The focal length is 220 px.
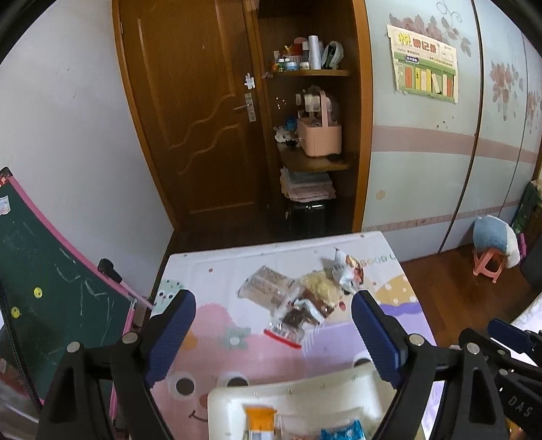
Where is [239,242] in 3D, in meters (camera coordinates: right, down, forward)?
(-0.232, 0.168, 1.647)

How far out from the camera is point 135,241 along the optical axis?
117.1 cm

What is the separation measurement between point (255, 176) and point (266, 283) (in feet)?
3.860

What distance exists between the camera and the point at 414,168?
2.884 feet

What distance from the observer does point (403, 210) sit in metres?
1.029

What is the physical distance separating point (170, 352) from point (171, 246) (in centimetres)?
171.3

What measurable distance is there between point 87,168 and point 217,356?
103.0 cm

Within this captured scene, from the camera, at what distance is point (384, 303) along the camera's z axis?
427mm

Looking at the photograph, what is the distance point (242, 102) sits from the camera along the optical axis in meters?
1.231

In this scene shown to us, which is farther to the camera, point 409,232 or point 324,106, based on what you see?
point 409,232

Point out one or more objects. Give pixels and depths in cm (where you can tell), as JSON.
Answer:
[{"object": "green chalkboard", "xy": [37, 285]}, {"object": "orange-topped pack", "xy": [260, 422], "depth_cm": 24.6}, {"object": "pink caddy", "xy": [319, 133], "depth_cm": 92.0}, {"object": "brown door", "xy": [200, 115], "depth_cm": 126.0}, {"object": "table", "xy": [214, 335], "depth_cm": 42.0}, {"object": "white tray", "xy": [308, 393], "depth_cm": 29.9}]

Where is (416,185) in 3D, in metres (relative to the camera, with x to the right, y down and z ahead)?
(0.726, -0.182, 0.935)

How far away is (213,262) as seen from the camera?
596mm

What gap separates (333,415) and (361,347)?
14.9cm

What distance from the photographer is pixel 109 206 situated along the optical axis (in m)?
0.953

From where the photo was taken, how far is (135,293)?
665 mm

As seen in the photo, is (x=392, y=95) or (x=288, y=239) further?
(x=288, y=239)

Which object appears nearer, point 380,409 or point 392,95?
point 380,409
